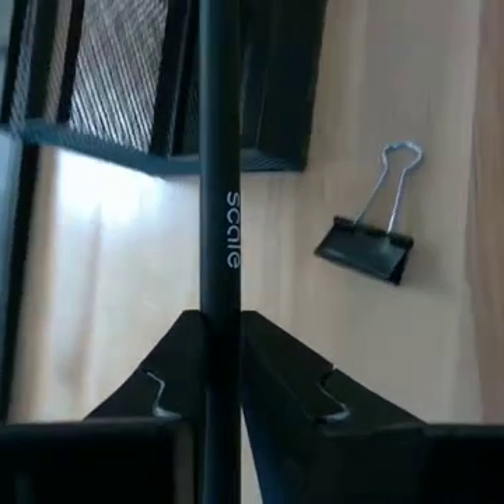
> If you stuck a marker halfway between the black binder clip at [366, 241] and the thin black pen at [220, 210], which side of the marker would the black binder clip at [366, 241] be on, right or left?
right
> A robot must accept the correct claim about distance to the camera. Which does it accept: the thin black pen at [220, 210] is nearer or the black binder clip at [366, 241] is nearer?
the thin black pen is nearer
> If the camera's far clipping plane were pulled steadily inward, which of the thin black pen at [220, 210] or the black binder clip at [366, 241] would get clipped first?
the black binder clip
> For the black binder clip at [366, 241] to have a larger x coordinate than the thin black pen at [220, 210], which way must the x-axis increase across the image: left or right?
right
